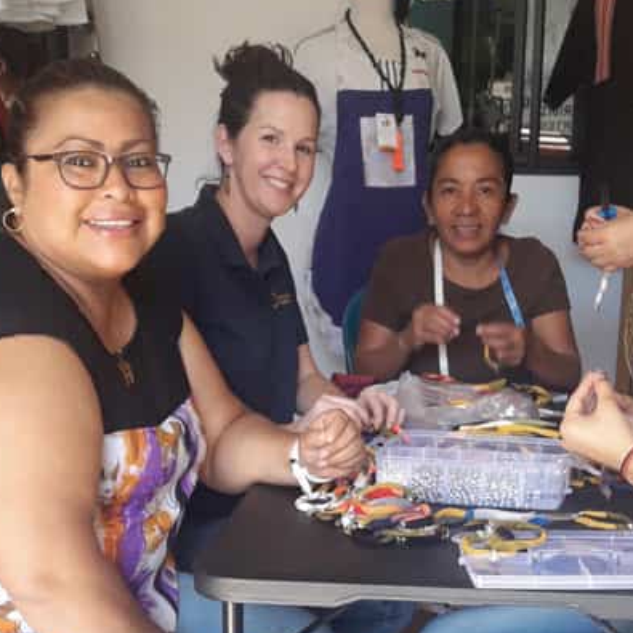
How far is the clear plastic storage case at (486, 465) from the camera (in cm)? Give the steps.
Edges: (373, 461), (570, 479)
Actual span ~ 26.7 cm
Apparent span = sqrt((570 - 373)**2 + (479 - 461)**2) = 198 px
Focal length ~ 1140 px
Depth = focal length * actual span / apparent span = 1140 * 26.7 / 198 = 153.7 cm
